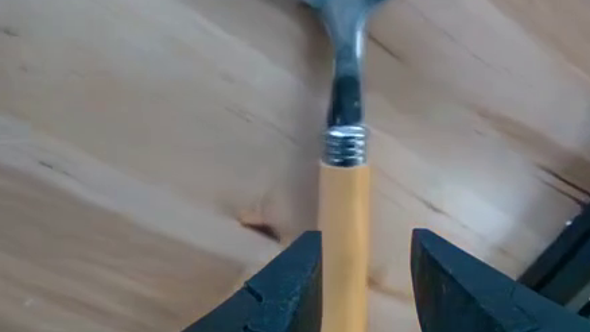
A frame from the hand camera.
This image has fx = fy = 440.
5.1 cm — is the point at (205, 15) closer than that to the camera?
no
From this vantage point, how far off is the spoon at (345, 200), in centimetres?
I'd say 12.2 cm.
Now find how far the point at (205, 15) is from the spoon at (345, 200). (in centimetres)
It comes to 6.0 cm.
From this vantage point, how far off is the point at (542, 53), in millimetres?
It's about 122 mm away.
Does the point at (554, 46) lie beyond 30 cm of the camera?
no
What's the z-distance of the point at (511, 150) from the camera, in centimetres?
It's 13.3 cm away.
